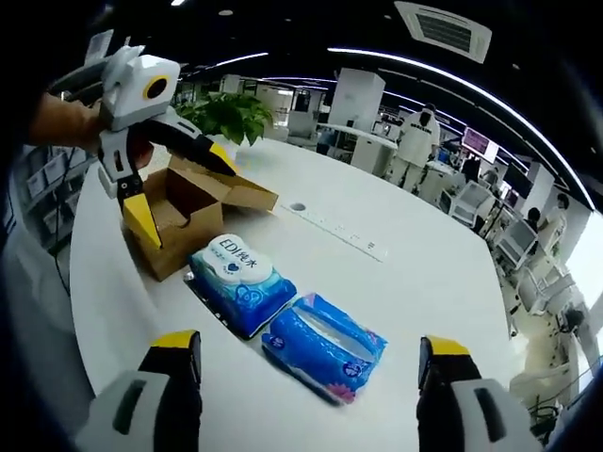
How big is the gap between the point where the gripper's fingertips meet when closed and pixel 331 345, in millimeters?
86

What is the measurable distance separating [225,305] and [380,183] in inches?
32.83

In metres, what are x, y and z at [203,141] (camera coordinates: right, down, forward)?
(-0.123, -0.119, 0.185)

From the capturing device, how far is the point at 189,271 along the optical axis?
11.57 inches

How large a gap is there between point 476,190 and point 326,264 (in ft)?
7.520

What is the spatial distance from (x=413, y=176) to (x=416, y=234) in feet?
7.430

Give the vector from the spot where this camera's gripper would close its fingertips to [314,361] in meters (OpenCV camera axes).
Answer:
(-0.007, 0.070, 0.058)

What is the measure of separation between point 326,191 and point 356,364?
0.549 metres

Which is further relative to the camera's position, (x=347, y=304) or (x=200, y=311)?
(x=347, y=304)

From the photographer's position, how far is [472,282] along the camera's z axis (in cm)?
41.8

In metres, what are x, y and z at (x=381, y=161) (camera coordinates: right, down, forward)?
(1.181, -1.366, 2.950)

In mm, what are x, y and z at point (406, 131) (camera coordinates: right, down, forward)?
(1253, -1460, 2056)

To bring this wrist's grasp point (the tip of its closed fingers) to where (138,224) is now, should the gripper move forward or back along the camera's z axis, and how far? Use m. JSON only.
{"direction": "back", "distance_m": 0.021}

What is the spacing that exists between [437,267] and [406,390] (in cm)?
33.8

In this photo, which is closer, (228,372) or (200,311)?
(228,372)

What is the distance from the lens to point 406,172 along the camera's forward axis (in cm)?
238.1

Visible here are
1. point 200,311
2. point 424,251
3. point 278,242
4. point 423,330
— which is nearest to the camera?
point 200,311

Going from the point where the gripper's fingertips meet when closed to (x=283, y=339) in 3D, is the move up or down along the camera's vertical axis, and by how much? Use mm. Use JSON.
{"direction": "down", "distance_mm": 51}

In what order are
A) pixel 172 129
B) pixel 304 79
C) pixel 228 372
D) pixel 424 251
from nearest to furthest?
1. pixel 172 129
2. pixel 228 372
3. pixel 424 251
4. pixel 304 79

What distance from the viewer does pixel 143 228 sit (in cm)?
10.8

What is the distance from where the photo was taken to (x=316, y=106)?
5.146 meters

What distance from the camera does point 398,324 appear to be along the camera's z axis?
292 millimetres

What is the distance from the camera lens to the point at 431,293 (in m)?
0.362

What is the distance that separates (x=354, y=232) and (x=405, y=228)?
0.198 m

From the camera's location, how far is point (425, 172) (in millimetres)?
2367

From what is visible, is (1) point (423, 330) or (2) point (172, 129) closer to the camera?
(2) point (172, 129)

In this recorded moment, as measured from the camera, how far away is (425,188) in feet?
8.014
